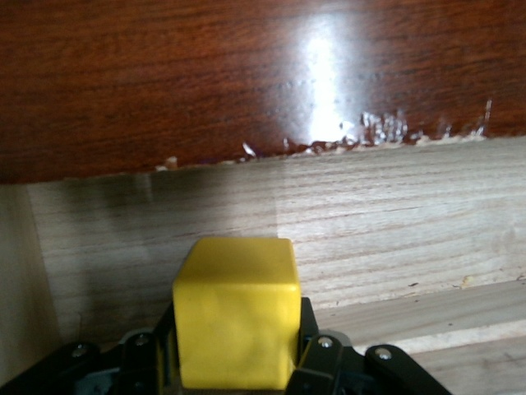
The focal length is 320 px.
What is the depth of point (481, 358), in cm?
15.1
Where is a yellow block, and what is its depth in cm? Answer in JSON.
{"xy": [238, 294], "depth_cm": 12.4}
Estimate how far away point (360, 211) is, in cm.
18.6
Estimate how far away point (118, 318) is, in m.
0.181
